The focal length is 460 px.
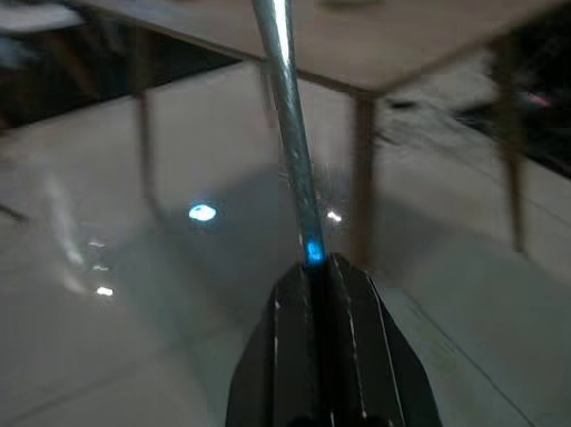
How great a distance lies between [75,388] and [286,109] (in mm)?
1025

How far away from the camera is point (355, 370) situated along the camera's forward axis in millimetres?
71

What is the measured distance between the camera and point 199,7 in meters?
0.897

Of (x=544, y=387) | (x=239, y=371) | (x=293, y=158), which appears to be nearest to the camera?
(x=239, y=371)

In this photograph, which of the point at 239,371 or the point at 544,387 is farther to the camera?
the point at 544,387

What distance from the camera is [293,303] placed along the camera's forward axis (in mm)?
82

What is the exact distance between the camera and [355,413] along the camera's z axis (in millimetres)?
67

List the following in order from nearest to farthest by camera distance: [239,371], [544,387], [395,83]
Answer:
[239,371], [395,83], [544,387]

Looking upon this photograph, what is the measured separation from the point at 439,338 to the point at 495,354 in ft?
0.355

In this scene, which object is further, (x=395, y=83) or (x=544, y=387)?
(x=544, y=387)

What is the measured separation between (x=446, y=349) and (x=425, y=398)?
94.5 centimetres

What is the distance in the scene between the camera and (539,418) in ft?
2.694

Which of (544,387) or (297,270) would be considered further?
(544,387)

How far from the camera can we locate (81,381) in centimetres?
95.8

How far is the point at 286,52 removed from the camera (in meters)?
0.099

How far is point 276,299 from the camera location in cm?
8.5

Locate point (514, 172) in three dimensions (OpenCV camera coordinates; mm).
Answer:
(523, -92, 1058)

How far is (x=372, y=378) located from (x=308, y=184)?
0.047 meters

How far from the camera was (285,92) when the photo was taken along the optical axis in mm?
99

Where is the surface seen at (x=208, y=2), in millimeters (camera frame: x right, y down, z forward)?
(-149, -412, 911)

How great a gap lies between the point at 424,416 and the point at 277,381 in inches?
0.86

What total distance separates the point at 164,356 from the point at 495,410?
0.658 metres

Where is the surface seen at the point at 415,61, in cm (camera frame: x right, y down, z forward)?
(16.1, -18.7, 57.2)
